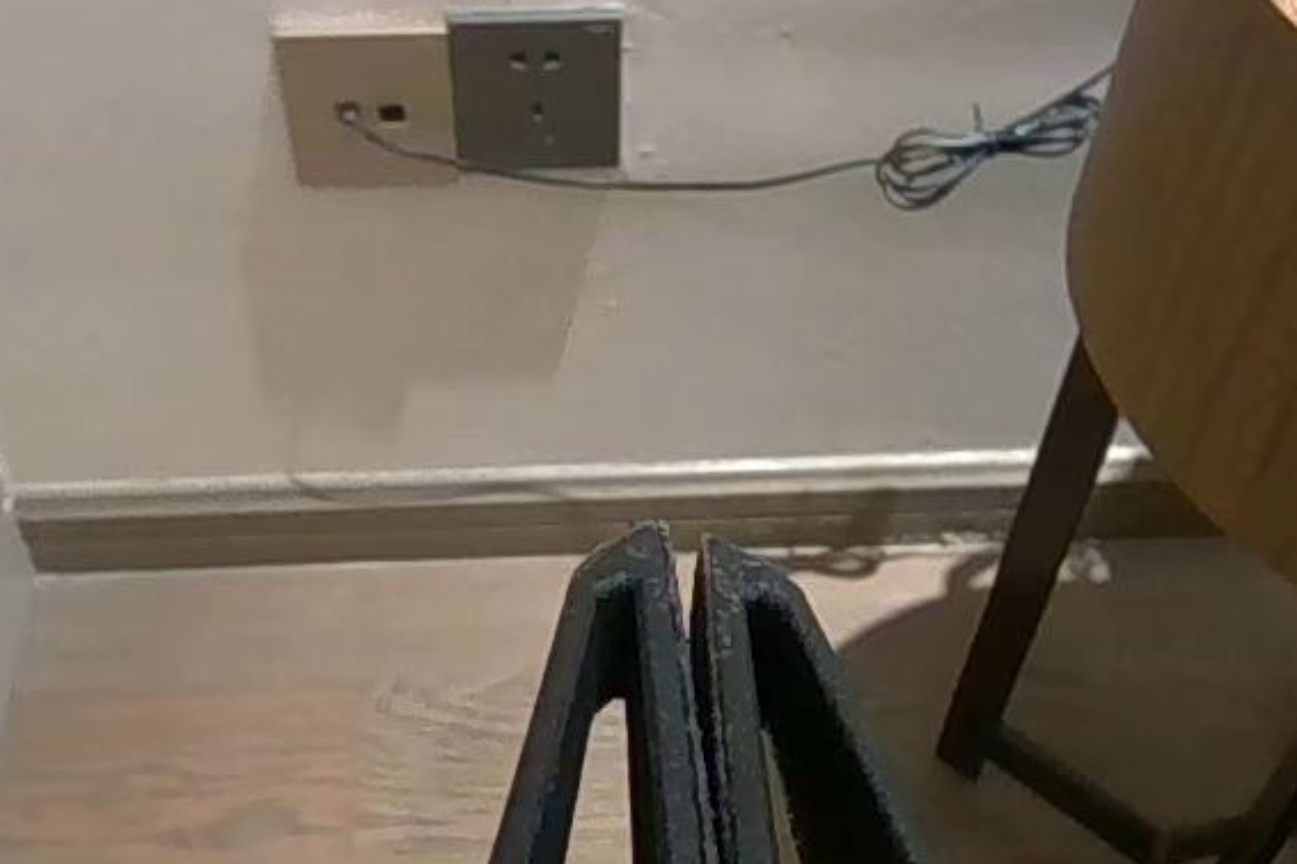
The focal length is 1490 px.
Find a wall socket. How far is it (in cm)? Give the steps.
Location: (493, 90)
Opposite edges: (286, 113), (619, 82)
Span in the image = √((619 − 286)² + (113 − 82)²) = 334 px
Actual span ≈ 17.3 cm
Depth = focal length × actual span / span in the image = 1490 × 17.3 / 334 = 77.2 cm
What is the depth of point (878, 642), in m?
1.001
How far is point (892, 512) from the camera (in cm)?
103.0
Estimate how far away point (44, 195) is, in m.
0.802
